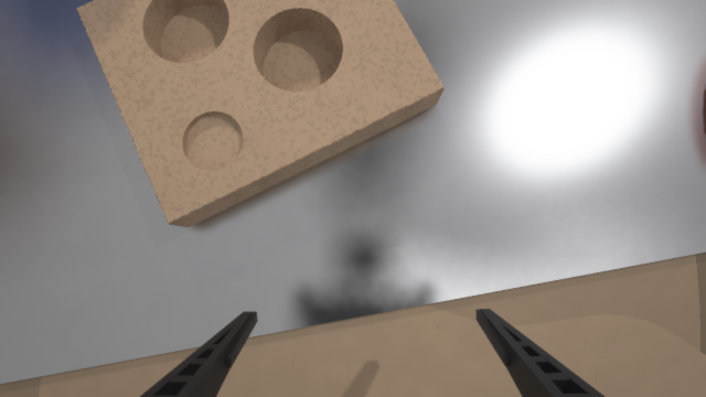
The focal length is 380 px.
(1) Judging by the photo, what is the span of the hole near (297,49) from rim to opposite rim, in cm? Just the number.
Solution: 4.6
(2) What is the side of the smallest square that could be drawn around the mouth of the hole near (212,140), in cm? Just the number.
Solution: 3.0
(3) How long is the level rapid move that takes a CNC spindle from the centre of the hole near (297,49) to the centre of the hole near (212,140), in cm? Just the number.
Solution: 6.3
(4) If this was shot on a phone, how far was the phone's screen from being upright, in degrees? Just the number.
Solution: 81
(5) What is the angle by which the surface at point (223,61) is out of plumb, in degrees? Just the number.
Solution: 90
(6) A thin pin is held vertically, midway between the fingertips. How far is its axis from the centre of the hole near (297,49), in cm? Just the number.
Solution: 13.1
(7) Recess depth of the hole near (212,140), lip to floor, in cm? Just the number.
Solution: 0.4
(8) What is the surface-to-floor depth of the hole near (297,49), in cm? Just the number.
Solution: 2.0
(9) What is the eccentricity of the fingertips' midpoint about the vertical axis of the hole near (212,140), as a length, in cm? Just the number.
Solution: 10.9
